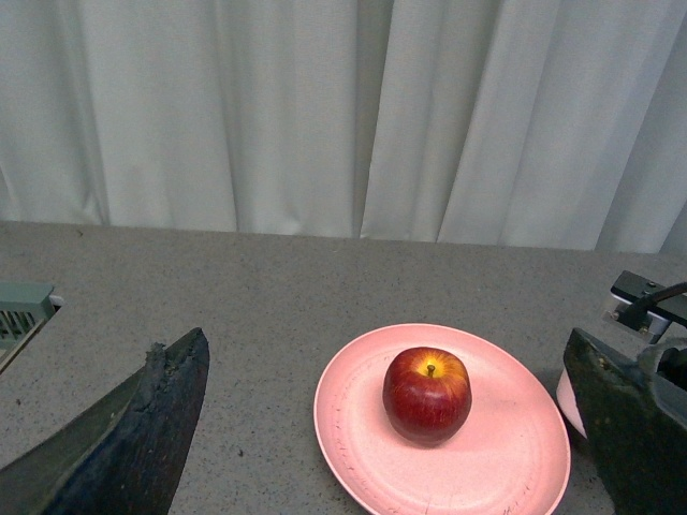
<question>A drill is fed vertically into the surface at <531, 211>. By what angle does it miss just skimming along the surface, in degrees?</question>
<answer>1</answer>
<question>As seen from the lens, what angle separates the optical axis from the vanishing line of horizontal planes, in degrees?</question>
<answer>33</answer>
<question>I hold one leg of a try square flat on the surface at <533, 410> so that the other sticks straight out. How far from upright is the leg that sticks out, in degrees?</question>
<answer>42</answer>
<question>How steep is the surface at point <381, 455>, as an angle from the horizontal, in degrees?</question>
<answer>2</answer>
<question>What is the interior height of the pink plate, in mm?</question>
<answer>24</answer>
